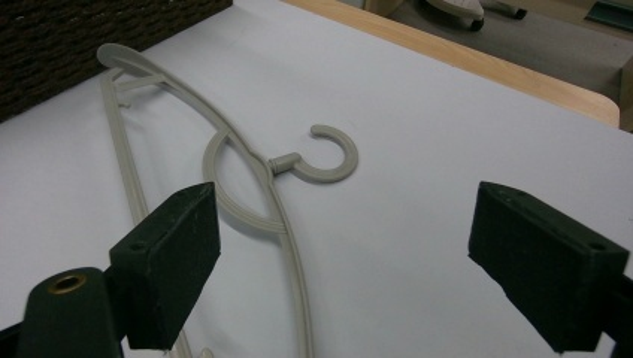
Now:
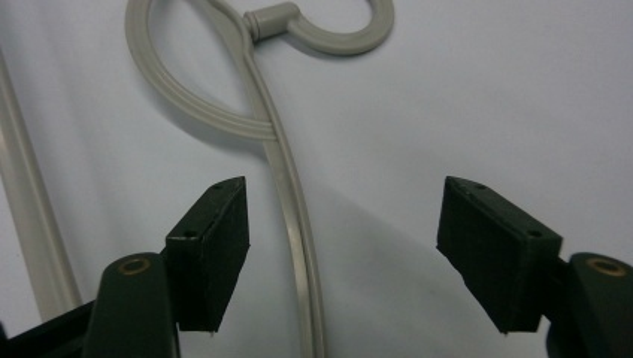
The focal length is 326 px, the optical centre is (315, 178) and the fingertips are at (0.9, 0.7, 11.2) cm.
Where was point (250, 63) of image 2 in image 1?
[271, 187]
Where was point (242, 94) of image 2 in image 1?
[266, 206]
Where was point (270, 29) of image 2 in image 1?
[284, 167]
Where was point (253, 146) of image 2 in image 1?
[272, 237]
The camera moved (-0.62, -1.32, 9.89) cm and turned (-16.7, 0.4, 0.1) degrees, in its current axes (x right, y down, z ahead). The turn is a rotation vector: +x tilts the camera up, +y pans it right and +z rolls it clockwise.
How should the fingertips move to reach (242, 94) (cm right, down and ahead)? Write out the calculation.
In image 1: (266, 206)
Lens distortion: small
Without the rotation = (266, 206) rotated by (16.7, -0.4, -0.1) degrees = (263, 110)
Parallax in x = 263 - 242 = 21 px
Pixels from centre = 263 - 315 = -52 px
Depth = (focal length · move right - pixels from centre · move ahead) / parallax = (326 · (-0.62) - (-52) · 9.89) / 21 = (-202.12 - (-514.28)) / 21 = 312.16 / 21 = 14.9 cm
Right of the camera = (x - centre x) · depth / focal length = (242 - 315) · 14.9 / 326 = -3.3 cm
Down from the camera = (y - centre y) · depth / focal length = (94 - 178) · 14.9 / 326 = -3.8 cm
From the fingertips = (right, down, depth) - fingertips = (-3.3, -3.8, 14.9) - (0.9, 0.7, 11.2) = (-4.2, -4.5, 3.7) cm
Would closing now pinch that exact spot? no
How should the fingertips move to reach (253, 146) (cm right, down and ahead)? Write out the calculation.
In image 1: (272, 237)
Lens distortion: small
Without the rotation = (272, 237) rotated by (16.7, -0.4, -0.1) degrees = (270, 141)
Parallax in x = 270 - 253 = 17 px
Pixels from centre = 270 - 315 = -45 px
Depth = (focal length · move right - pixels from centre · move ahead) / parallax = (326 · (-0.62) - (-45) · 9.89) / 17 = (-202.12 - (-445.05)) / 17 = 242.93 / 17 = 14.3 cm
Right of the camera = (x - centre x) · depth / focal length = (253 - 315) · 14.3 / 326 = -2.7 cm
Down from the camera = (y - centre y) · depth / focal length = (146 - 178) · 14.3 / 326 = -1.4 cm
From the fingertips = (right, down, depth) - fingertips = (-2.7, -1.4, 14.3) - (0.9, 0.7, 11.2) = (-3.6, -2.1, 3.1) cm
Would closing now pinch that exact spot? no
